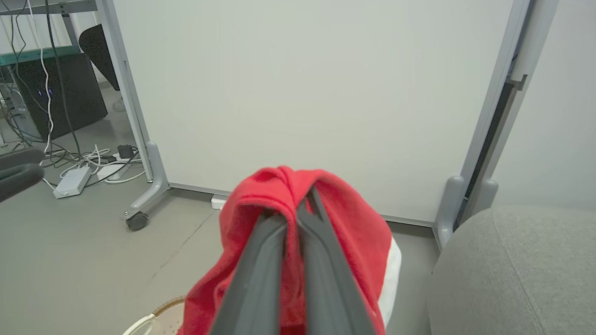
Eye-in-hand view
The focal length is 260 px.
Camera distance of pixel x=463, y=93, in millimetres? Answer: 575 millimetres
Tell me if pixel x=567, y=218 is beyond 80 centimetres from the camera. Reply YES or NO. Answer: NO
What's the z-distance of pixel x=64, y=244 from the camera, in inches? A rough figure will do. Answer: 31 inches
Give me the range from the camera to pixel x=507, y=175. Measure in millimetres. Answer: 635 millimetres
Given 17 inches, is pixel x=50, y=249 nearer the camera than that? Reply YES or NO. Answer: NO
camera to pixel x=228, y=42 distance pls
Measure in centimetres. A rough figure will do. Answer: 65 centimetres
